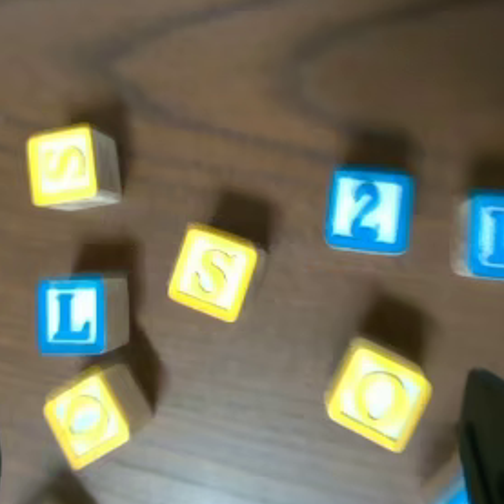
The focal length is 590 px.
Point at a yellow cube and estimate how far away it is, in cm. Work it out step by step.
Location: (381, 386)
Endpoints: (336, 373), (421, 415)
Apparent size = √((421 - 336)² + (415 - 373)²) = 95 px
True size ≈ 3.4 cm
Depth = focal length · true size / apparent size = 590 · 3.4 / 95 = 21.1 cm
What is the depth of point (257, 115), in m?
0.269
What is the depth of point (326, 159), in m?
0.261
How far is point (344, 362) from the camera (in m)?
0.225
